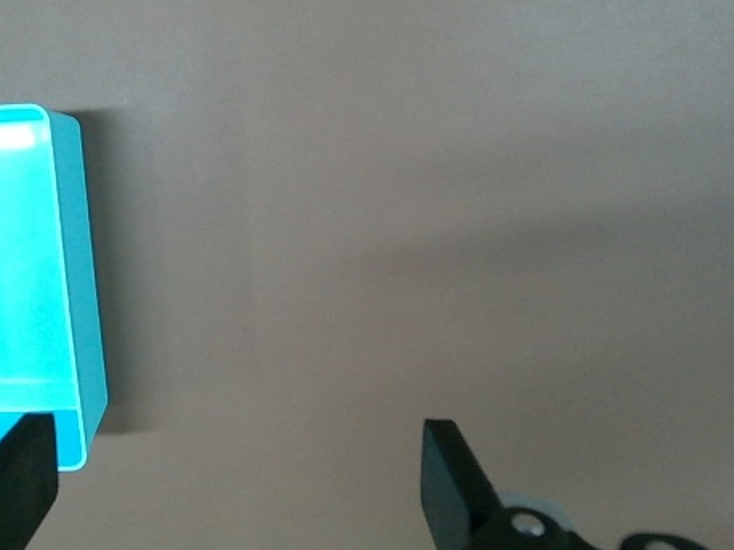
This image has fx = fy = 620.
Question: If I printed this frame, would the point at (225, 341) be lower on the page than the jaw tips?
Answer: no

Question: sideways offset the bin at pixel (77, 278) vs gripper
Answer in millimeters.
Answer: left by 173mm

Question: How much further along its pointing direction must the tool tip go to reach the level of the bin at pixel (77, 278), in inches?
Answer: 15.6in

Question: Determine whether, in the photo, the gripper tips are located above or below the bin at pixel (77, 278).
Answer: below

